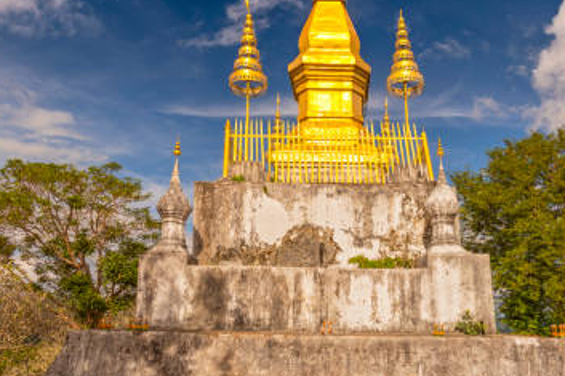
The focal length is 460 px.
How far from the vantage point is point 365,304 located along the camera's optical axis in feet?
34.8

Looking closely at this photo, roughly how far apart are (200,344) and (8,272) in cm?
510

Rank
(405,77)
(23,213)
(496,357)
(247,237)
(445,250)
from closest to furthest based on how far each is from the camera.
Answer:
1. (496,357)
2. (445,250)
3. (247,237)
4. (405,77)
5. (23,213)

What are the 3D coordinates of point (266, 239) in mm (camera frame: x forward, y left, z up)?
(12642, 365, -1375)

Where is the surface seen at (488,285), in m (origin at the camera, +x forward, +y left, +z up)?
(10.30, -4.85, -2.29)

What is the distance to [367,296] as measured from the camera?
34.9ft

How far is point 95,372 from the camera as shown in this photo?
9573mm

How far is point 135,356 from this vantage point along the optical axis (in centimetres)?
963

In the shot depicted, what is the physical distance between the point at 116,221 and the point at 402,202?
15.6 metres

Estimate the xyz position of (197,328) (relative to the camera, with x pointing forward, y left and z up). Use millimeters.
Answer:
(10692, 1823, -3134)

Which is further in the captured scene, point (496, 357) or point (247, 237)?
point (247, 237)

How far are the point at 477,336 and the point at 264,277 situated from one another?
485 centimetres

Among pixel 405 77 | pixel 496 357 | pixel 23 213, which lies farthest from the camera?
pixel 23 213

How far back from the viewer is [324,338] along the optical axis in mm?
9387

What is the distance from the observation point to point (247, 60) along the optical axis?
17049mm

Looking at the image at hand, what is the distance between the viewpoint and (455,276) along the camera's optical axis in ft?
34.1

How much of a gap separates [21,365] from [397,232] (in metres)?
10.7

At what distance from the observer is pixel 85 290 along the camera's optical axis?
21.0m

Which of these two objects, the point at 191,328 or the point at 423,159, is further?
the point at 423,159

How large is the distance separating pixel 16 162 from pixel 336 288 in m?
18.3

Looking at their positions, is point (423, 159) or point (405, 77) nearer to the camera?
point (423, 159)

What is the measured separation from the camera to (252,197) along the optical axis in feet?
42.2

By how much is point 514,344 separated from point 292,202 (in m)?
6.49
